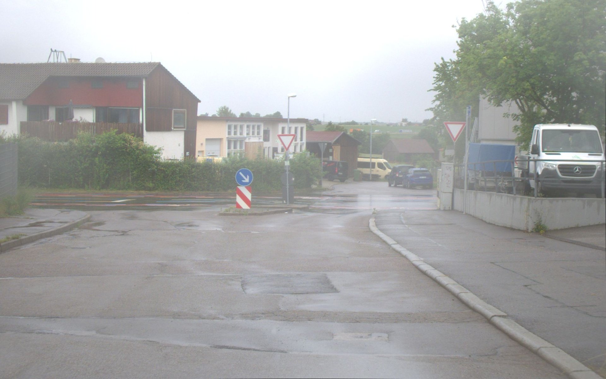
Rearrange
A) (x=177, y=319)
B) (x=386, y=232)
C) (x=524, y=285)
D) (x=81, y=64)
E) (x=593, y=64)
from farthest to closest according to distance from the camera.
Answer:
1. (x=81, y=64)
2. (x=593, y=64)
3. (x=386, y=232)
4. (x=524, y=285)
5. (x=177, y=319)

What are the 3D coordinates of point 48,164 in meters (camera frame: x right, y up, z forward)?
(-15.36, 1.31, 65.83)

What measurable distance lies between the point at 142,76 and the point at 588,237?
175 ft

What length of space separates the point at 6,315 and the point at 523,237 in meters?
13.8

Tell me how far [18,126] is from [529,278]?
64.5m

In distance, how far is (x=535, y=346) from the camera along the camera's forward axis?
361 inches

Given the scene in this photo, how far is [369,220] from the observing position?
32572 mm

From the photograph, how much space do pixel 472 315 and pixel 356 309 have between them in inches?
53.3

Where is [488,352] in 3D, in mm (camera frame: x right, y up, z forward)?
(1587, -1408, 9170)

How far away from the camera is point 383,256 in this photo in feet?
63.5

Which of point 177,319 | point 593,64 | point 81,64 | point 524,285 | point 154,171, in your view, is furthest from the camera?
point 81,64

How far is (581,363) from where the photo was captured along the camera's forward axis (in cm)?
829

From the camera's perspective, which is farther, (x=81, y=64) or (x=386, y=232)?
(x=81, y=64)

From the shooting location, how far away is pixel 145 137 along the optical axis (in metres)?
65.8

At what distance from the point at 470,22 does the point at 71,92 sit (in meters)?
42.1

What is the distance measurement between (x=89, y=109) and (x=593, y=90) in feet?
149

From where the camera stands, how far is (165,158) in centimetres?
6514

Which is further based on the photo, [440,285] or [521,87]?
[521,87]

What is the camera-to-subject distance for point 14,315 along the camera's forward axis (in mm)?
11505

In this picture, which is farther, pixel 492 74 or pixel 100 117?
pixel 100 117

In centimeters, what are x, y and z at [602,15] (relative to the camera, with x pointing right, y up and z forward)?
(1077, 603, 3860)

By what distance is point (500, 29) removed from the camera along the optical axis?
4131 cm

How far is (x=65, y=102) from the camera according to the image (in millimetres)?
76985
